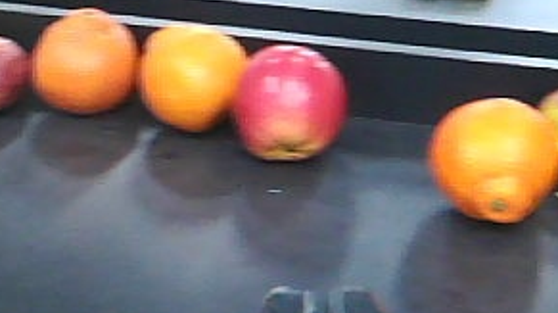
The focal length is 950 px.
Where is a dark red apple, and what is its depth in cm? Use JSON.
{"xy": [292, 100], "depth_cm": 76.8}
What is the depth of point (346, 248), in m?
0.683
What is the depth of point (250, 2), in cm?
100.6
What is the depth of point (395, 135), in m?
0.880
